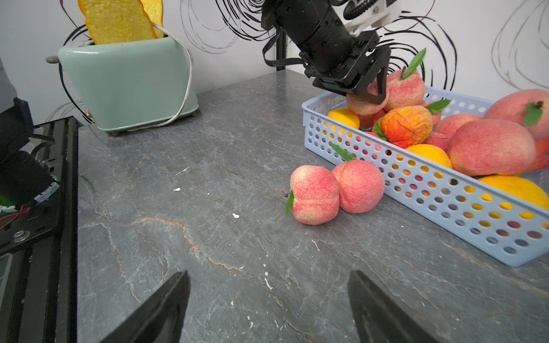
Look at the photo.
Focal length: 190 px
To aim straight at the green leaf near column 418, row 59, how far up or down in the tool frame should the gripper travel? In gripper coordinates, the vertical delta from the gripper's pointing axis to the green leaf near column 418, row 59 is 10 cm up.
I need to center on the basket near column 492, row 219. Shift left or right? Compared with the jaws, the basket near column 492, row 219 is off to the right.
Moving forward 30 cm along where it's aimed, does the hand stay short of the pink peach near column 359, row 176? no
